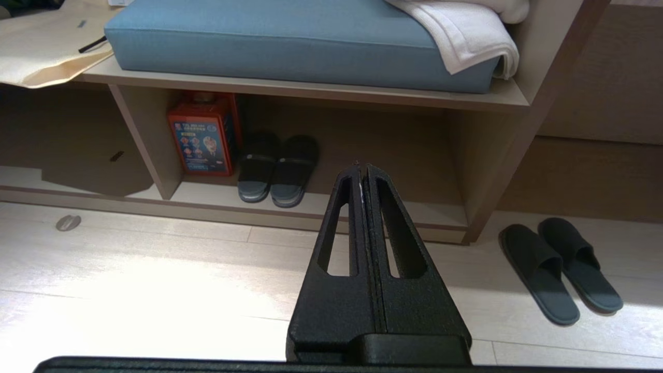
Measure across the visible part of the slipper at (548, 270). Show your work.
Actual span ≈ 10.3 cm
Edges: (525, 285), (562, 261)
Span in the image = √((562 - 525)² + (285 - 261)²) = 44 px
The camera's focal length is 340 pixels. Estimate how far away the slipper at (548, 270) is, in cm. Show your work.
Distance = focal length × actual span / span in the image = 340 × 10.3 / 44 = 79.6 cm
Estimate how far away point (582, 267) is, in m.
0.837
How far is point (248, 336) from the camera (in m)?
0.717
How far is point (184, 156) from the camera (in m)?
0.898
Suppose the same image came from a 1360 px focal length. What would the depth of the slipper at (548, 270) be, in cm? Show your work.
Distance = focal length × actual span / span in the image = 1360 × 10.3 / 44 = 318.4 cm
